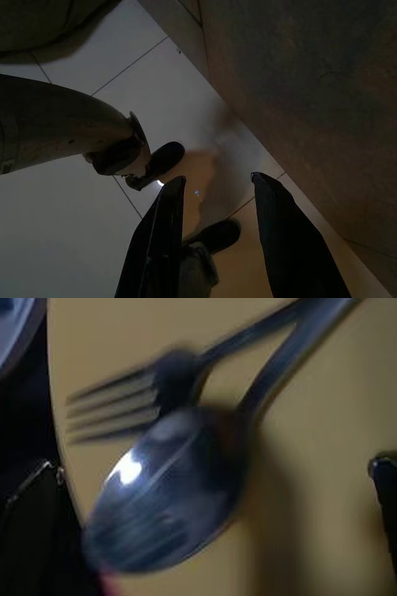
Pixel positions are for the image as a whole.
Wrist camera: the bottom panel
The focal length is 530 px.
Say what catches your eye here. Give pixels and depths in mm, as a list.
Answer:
- fork (133, 395): 160 mm
- spoon (171, 484): 126 mm

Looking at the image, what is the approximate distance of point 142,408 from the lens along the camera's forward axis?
0.508 feet

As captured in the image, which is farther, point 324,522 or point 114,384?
point 114,384

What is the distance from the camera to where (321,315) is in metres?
0.103

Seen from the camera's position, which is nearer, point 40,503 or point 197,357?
point 40,503

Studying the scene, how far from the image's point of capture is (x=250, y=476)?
127mm

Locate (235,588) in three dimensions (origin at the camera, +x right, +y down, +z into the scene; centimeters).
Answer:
(0.9, 3.3, 12.9)

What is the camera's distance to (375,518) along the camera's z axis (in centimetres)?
10.4

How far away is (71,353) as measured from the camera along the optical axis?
185 millimetres

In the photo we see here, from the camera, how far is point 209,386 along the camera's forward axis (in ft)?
0.465

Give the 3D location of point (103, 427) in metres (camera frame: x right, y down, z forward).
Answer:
(-0.030, -0.006, 0.165)

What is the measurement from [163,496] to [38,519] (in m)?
0.038

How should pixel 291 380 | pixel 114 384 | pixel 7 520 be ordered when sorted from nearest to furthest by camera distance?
pixel 7 520 → pixel 291 380 → pixel 114 384

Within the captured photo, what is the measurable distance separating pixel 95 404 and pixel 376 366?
0.320 feet

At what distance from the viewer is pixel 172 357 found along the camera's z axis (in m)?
0.151

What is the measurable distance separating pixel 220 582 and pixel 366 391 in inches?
2.28

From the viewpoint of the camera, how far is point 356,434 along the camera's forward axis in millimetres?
107
